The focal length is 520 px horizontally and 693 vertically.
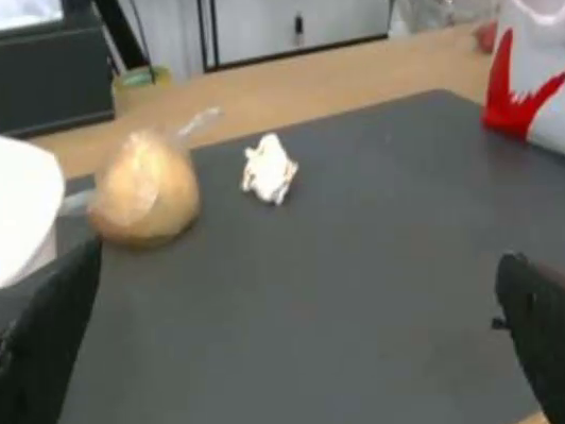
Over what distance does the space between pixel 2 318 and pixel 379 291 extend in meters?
0.29

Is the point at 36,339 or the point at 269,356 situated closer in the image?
the point at 36,339

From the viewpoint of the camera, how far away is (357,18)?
371.7 centimetres

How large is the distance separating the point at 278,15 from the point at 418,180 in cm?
312.3

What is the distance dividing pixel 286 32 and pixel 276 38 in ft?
0.24

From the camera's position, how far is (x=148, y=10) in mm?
3045

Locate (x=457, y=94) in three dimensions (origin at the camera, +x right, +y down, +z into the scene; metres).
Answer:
(0.222, -0.112, 0.681)

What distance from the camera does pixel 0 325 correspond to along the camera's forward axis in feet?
0.29

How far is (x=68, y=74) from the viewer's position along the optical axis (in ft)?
2.07

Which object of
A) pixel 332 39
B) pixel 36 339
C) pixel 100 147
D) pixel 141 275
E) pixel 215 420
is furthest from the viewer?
pixel 332 39

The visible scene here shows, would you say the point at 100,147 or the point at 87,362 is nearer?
the point at 87,362

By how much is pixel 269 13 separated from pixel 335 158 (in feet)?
9.99

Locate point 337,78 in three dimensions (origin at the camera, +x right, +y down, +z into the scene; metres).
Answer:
(0.077, -0.143, 0.762)

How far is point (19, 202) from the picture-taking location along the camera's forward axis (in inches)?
11.76

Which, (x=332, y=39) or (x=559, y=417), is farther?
(x=332, y=39)

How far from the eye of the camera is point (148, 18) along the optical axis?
3.06 meters

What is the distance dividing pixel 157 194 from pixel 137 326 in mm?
87

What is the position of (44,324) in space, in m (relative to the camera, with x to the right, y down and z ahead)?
(-0.046, 0.016, 0.097)

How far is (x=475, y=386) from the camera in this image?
0.919 ft

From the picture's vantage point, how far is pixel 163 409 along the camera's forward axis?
27.3 cm

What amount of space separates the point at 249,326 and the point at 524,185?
0.28 m

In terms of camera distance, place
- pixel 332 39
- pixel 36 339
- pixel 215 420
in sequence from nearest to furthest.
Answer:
pixel 36 339 < pixel 215 420 < pixel 332 39

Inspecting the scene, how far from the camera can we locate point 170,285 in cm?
36.5
